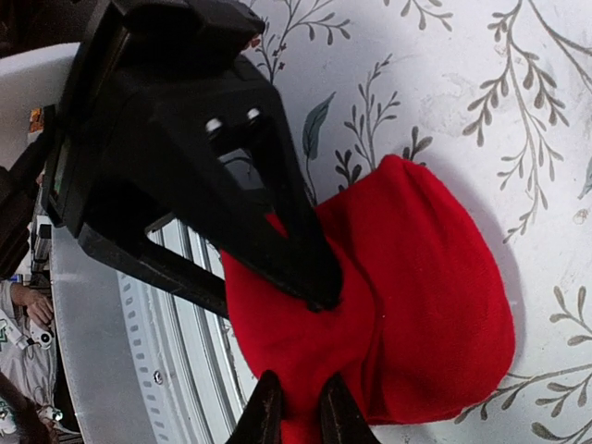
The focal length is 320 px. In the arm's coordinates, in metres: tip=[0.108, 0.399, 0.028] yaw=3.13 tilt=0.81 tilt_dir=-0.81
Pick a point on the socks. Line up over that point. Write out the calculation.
Socks: pixel (435, 296)
Going straight down, the gripper lands at: (335, 362)
Error right in the picture ≈ 0.040 m
Error up in the picture ≈ 0.028 m
Picture right, in the arm's axes = (cos(yaw), sin(yaw)) = (cos(3.13), sin(3.13)) = (-1.000, 0.012)
Picture up, in the arm's axes = (-sin(yaw), cos(yaw)) = (-0.012, -1.000)
Move = error right * picture right + error up * picture up = 0.040 * (-1.000, 0.012) + 0.028 * (-0.012, -1.000) = (-0.040, -0.028) m
New position = tip + move = (0.108, 0.399) + (-0.040, -0.028) = (0.068, 0.371) m
Length of the move = sqrt((-0.040)^2 + (-0.028)^2) = 0.049 m
Lined up before the move (within 0.02 m)? 0.049 >= 0.02, so no
